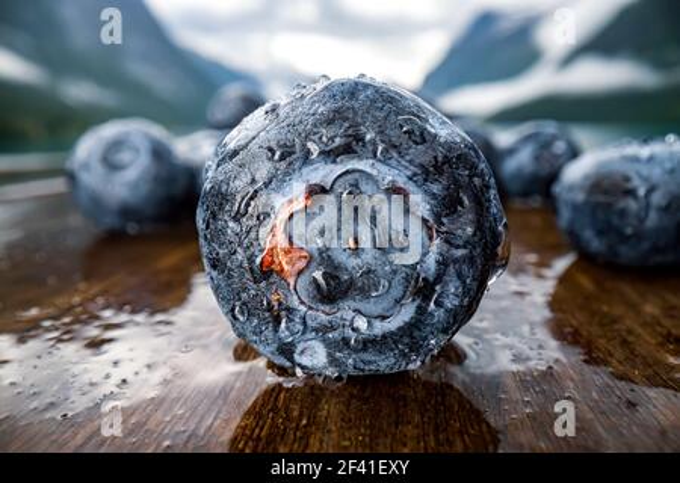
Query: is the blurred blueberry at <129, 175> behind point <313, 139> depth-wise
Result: Yes
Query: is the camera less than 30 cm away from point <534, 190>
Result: Yes
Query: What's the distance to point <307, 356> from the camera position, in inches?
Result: 2.0
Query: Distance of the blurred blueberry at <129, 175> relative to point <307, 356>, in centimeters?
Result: 5.8
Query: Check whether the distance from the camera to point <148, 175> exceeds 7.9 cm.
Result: Yes
